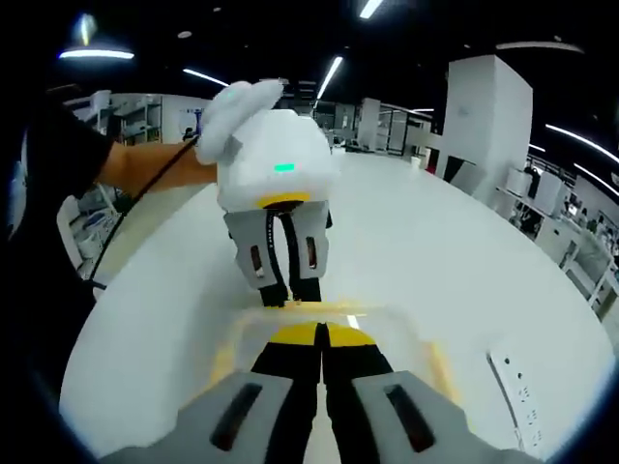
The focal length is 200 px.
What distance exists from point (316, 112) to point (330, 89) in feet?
3.064

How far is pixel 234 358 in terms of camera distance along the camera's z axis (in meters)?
0.170

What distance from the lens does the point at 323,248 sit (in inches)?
6.56

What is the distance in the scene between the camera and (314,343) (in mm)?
90

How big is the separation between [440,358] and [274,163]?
253 mm

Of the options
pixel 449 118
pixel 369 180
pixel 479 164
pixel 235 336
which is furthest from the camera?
pixel 449 118

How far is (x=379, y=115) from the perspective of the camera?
539.8 centimetres

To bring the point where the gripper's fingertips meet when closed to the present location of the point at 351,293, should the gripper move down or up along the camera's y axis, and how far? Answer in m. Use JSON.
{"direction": "down", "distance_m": 0.024}

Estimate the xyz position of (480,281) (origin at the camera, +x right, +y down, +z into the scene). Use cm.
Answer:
(30.0, 8.7, 29.1)

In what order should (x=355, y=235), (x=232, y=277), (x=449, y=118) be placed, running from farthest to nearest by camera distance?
(x=449, y=118) → (x=355, y=235) → (x=232, y=277)

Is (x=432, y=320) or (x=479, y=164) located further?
(x=479, y=164)

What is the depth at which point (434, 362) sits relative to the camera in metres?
0.172

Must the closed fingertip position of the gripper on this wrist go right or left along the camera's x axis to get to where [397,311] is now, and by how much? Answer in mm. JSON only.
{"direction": "right", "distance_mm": 90}

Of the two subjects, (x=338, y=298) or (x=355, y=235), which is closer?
(x=338, y=298)

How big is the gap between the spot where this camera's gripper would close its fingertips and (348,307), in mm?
124

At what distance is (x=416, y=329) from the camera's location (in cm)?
21.6

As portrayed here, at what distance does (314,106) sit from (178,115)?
13.542 feet

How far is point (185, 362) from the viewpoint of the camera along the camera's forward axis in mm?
148

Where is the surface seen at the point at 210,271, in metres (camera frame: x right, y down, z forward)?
(-0.170, 0.055, 0.280)

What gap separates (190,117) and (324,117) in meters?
4.143

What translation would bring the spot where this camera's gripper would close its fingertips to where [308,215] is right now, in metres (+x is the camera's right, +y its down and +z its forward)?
(-0.021, -0.072, 0.033)

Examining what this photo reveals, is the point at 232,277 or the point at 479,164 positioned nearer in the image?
the point at 232,277

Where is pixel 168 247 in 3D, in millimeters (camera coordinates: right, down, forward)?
(-294, 24, 316)

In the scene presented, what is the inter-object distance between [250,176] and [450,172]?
285.9 cm

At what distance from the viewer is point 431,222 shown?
0.498 metres

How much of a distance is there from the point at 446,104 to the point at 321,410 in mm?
3865

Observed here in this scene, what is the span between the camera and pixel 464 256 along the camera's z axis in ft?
1.191
